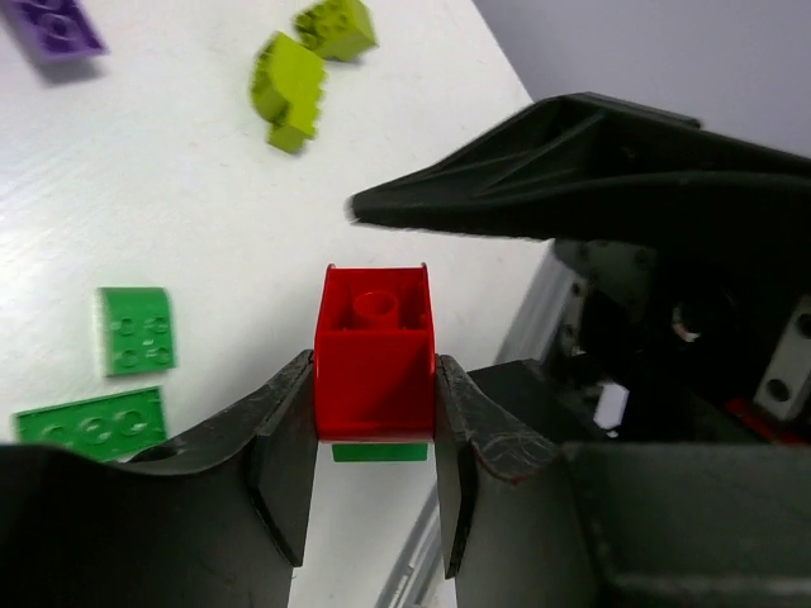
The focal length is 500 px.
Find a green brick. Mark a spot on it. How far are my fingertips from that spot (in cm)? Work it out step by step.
Where the fingertips would meet: pixel (378, 364), depth ~ 14.9 cm
Green brick: pixel (136, 316), depth ~ 25.6 cm
Forward = object depth - fingertip depth = 25.6 - 14.9 = 10.7 cm
Right of the fingertips ~ -12.9 cm
Down from the fingertips ~ -1.3 cm
Distance = sqrt(forward**2 + right**2 + down**2) = sqrt(10.7**2 + (-12.9)**2 + (-1.3)**2) = 16.8 cm
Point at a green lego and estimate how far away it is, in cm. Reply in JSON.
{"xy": [108, 427], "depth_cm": 24.9}
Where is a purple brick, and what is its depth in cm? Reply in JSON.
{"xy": [55, 28], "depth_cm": 25.3}
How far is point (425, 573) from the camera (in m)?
0.375
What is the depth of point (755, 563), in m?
0.029
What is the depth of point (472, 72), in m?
0.526
